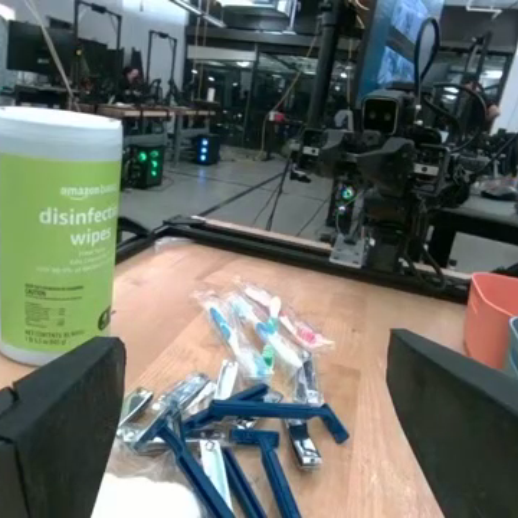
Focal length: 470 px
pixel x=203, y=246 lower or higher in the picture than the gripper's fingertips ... higher
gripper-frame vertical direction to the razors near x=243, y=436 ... down
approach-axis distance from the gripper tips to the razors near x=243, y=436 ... 180 mm
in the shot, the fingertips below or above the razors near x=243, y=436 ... above
